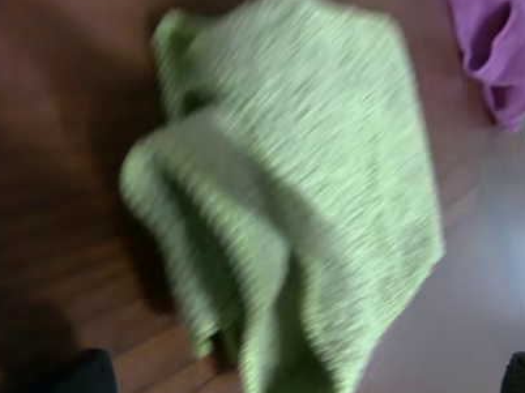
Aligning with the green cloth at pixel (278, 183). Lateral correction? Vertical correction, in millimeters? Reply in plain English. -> Just 5 millimetres left and 33 millimetres up.
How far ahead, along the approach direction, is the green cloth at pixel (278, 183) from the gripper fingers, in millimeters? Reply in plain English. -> Around 30 millimetres to go.
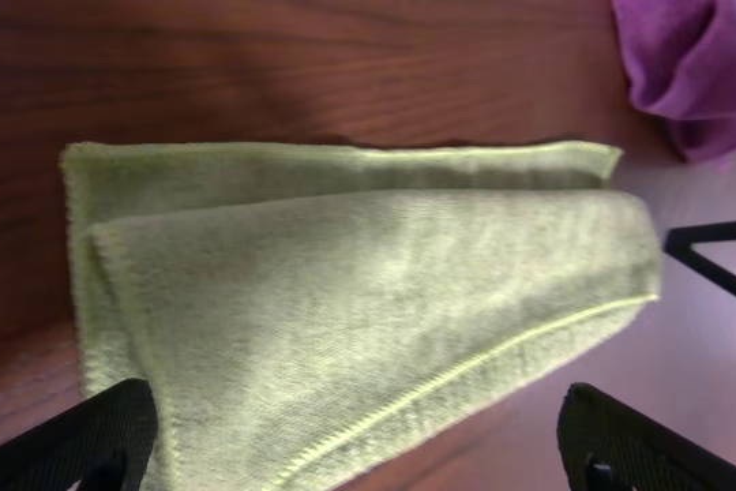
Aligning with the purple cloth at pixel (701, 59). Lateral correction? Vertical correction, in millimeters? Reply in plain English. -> Just 265 millimetres right and 54 millimetres up.
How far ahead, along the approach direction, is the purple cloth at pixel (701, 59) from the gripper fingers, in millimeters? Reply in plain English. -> Around 292 millimetres to go.
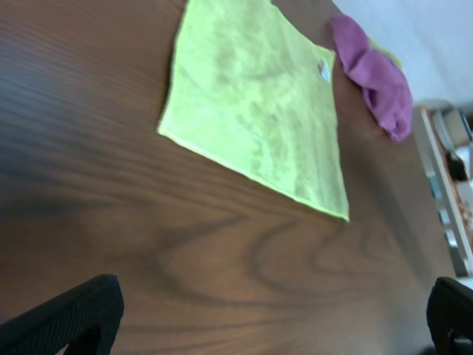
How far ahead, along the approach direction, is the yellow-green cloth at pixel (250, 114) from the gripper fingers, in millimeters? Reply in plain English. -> Around 261 millimetres to go.
